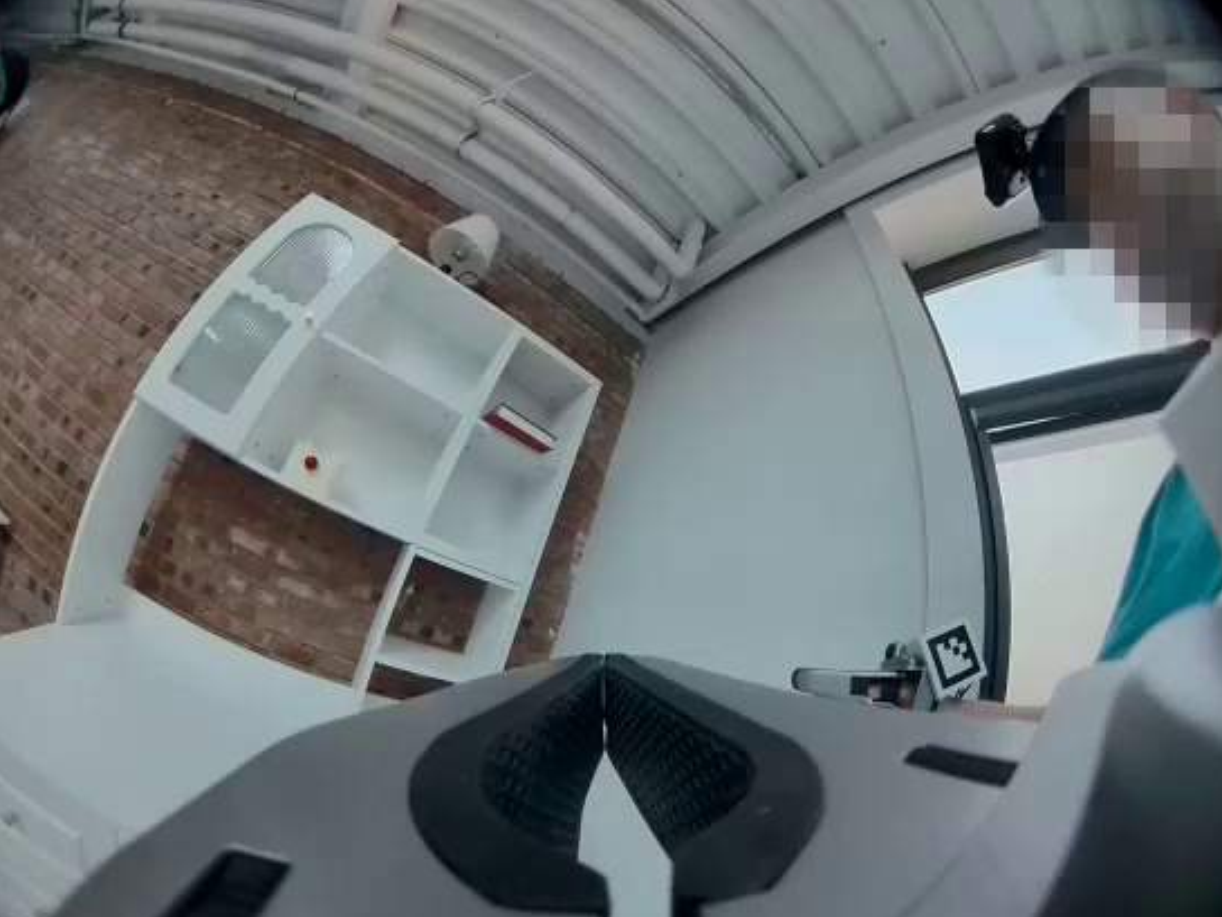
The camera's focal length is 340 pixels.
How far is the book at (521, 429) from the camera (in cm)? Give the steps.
Physical span ≈ 17.4 cm
Edge pixels: (490, 410), (551, 447)
Apparent span = √((551 - 490)² + (447 - 410)²) = 71 px
Depth = focal length · physical span / apparent span = 340 · 17.4 / 71 = 83.3 cm
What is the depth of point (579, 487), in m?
1.305
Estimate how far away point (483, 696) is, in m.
0.072
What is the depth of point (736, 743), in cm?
5.3
